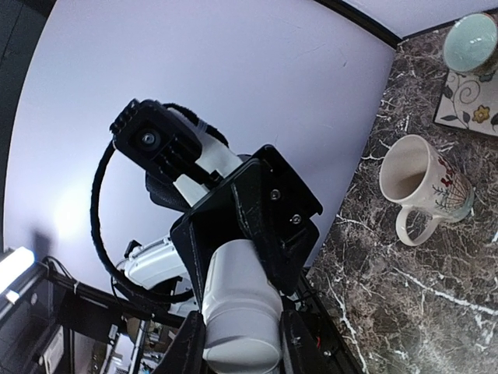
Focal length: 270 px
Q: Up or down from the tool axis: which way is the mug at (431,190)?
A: down
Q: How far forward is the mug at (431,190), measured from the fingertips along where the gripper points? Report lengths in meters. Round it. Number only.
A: 0.17
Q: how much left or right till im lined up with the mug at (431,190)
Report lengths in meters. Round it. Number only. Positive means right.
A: +0.23
